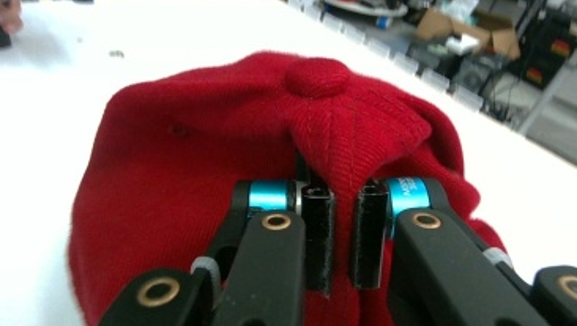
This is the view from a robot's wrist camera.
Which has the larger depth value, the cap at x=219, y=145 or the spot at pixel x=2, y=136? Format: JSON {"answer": "spot at pixel x=2, y=136"}
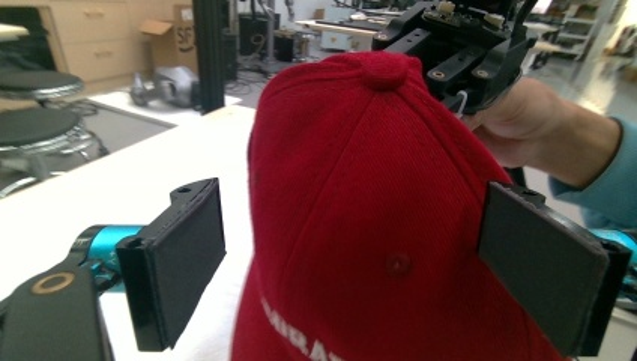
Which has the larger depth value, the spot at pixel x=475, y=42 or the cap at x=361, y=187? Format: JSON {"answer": "spot at pixel x=475, y=42"}
